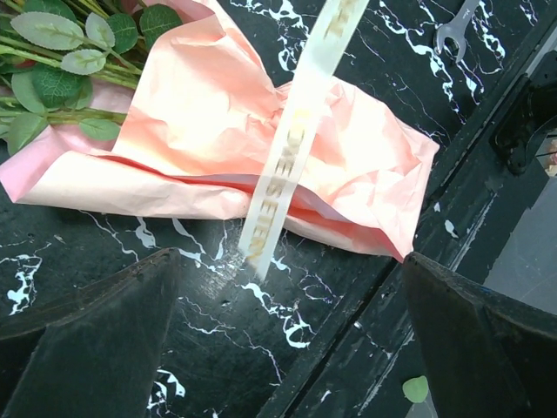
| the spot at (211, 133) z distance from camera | 27.4 centimeters |
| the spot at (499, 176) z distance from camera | 48.0 centimeters |
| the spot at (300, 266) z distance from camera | 37.0 centimeters |
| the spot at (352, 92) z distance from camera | 35.5 centimeters |
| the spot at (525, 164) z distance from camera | 48.8 centimeters |
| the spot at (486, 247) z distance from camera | 46.2 centimeters |
